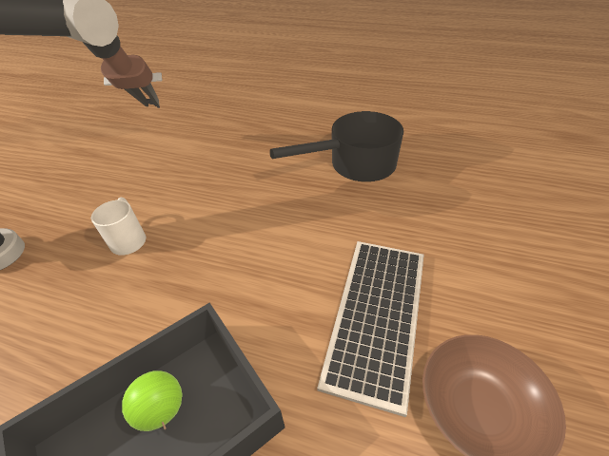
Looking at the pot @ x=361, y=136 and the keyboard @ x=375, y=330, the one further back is the pot.
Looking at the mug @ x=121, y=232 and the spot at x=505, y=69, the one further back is the spot at x=505, y=69.
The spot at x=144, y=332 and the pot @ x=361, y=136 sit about seventy centimetres from each other.
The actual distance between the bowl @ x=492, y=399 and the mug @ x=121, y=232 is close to seventy centimetres.
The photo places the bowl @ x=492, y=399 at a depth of fifty-two centimetres.
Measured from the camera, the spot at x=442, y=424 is forty-nine centimetres away.
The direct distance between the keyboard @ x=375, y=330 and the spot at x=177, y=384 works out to thirty-one centimetres.
